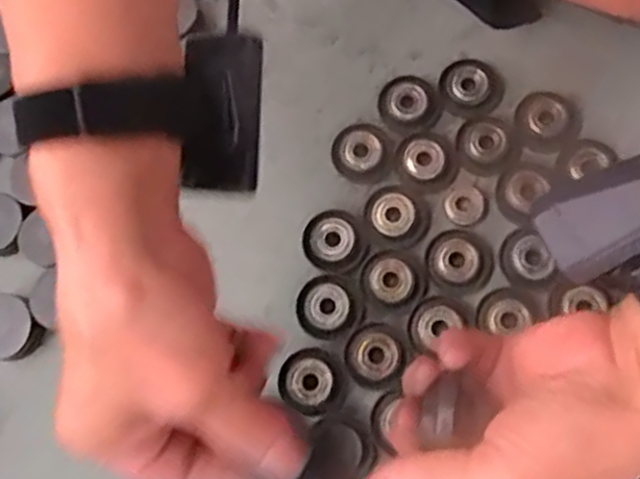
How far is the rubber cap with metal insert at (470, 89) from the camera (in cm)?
39.7
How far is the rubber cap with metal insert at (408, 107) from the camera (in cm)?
39.8
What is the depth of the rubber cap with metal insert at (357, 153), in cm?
39.5
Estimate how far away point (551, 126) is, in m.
0.387
